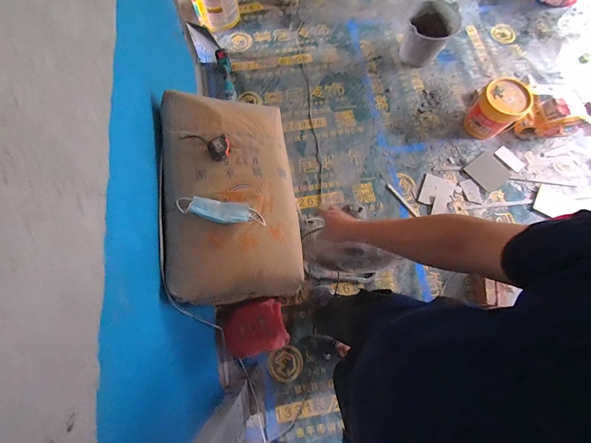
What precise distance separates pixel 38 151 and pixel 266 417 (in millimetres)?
1301

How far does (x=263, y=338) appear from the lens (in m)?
1.26

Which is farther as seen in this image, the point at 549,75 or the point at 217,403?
the point at 549,75

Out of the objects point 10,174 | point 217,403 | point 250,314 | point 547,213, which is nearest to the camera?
point 10,174

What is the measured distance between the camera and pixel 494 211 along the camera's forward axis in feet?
5.16

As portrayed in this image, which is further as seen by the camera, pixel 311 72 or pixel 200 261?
pixel 311 72

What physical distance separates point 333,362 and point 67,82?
4.325ft

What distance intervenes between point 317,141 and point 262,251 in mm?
1035

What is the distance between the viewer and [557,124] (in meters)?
1.56

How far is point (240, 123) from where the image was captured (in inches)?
36.41

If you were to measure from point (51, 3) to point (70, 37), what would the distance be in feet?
0.18

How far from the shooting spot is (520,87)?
1500mm

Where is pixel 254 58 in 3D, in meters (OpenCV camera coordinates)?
(-0.255, -1.025, 1.773)

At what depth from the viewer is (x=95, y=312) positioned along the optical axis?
1.650 ft

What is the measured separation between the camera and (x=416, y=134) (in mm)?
1691

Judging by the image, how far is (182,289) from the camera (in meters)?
0.76

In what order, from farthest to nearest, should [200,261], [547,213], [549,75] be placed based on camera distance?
1. [549,75]
2. [547,213]
3. [200,261]

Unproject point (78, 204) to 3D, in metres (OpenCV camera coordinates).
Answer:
(-0.390, -0.031, 0.506)

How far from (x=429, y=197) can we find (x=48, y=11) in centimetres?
161.0

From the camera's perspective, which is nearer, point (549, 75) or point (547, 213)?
point (547, 213)

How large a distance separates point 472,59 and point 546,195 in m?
0.97

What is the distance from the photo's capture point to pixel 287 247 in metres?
0.87

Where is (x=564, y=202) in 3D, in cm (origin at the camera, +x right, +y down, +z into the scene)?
(151.8, -10.7, 158.9)
